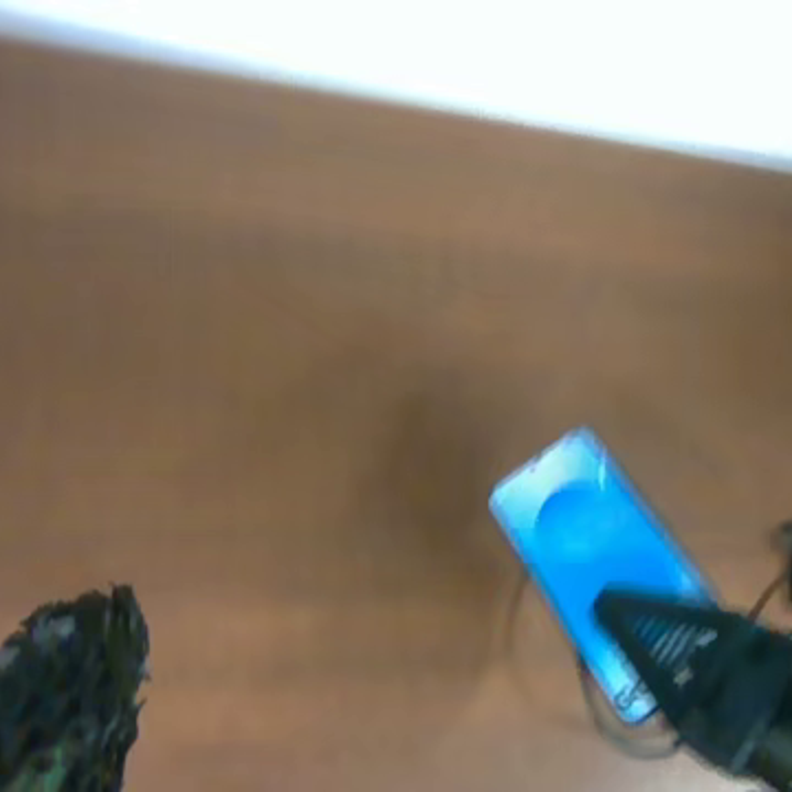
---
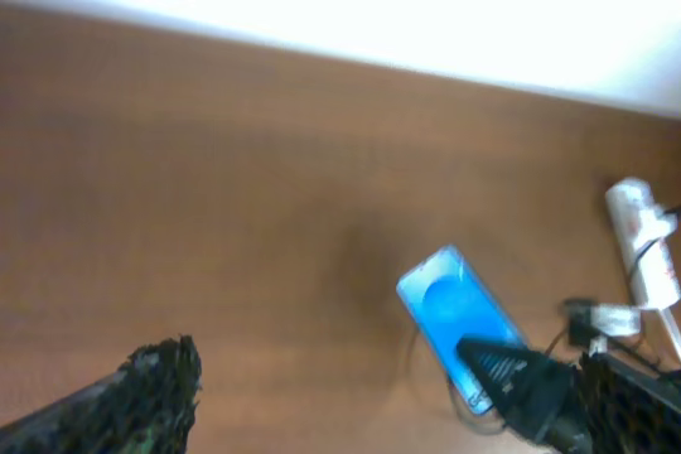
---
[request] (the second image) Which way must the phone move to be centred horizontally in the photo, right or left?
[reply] left
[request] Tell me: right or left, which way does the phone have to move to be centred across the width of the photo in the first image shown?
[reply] left
